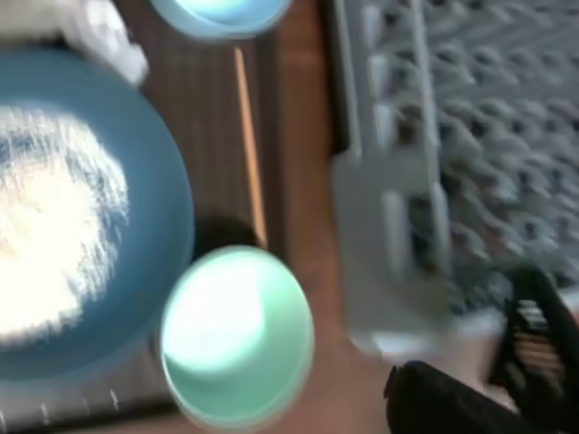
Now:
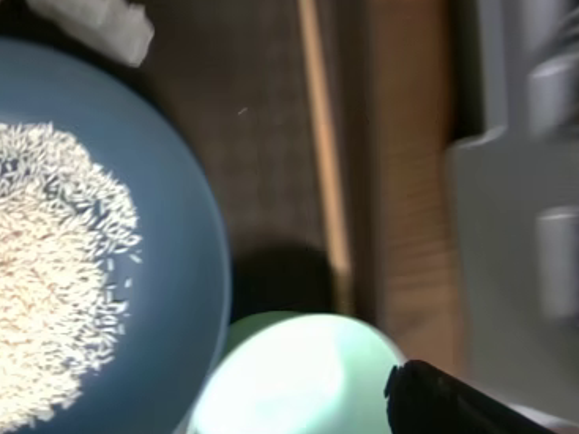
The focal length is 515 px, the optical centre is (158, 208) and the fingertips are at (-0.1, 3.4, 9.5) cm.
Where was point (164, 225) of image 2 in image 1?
[147, 191]
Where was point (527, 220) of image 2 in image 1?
[377, 203]
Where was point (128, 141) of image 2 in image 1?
[128, 131]
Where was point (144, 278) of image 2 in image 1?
[130, 229]
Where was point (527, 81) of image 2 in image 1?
[371, 111]
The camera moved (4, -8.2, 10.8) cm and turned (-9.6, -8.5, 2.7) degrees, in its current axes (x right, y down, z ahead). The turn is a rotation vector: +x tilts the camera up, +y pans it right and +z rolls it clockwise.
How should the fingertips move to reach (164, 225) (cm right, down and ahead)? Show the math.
Match in image 1: (147, 191)
Lens distortion: small
With the camera's turn undone = (147, 191) rotated by (9.6, 8.5, -2.7) degrees = (222, 101)
Shift in y = 101 - 225 = -124 px
Pixels from centre = 101 - 208 = -107 px
Depth = (focal length * move down - pixels from centre * move ahead) / shift = (515 * (-8.2) - (-107) * 10.8) / (-124) = (-4223 - (-1155.6)) / (-124) = -3067.4 / (-124) = 24.7 cm
Right of the camera = (x - centre x) * depth / focal length = (164 - 158) * 24.7 / 515 = 0.3 cm
Down from the camera = (y - centre y) * depth / focal length = (225 - 208) * 24.7 / 515 = 0.8 cm
From the fingertips = (right, down, depth) - fingertips = (0.3, 0.8, 24.7) - (-0.1, 3.4, 9.5) = (0.4, -2.6, 15.2) cm
Would the fingertips close on that exact spot? no
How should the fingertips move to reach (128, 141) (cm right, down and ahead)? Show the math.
Match in image 1: (128, 131)
Lens distortion: small
With the camera's turn undone = (128, 131) rotated by (9.6, 8.5, -2.7) degrees = (199, 39)
Shift in y = 39 - 141 = -102 px
Pixels from centre = 39 - 208 = -169 px
Depth = (focal length * move down - pixels from centre * move ahead) / shift = (515 * (-8.2) - (-169) * 10.8) / (-102) = (-4223 - (-1825.2)) / (-102) = -2397.8 / (-102) = 23.5 cm
Right of the camera = (x - centre x) * depth / focal length = (128 - 158) * 23.5 / 515 = -1.4 cm
Down from the camera = (y - centre y) * depth / focal length = (141 - 208) * 23.5 / 515 = -3.1 cm
From the fingertips = (right, down, depth) - fingertips = (-1.4, -3.1, 23.5) - (-0.1, 3.4, 9.5) = (-1.3, -6.5, 14.0) cm
Would the fingertips close on that exact spot? no
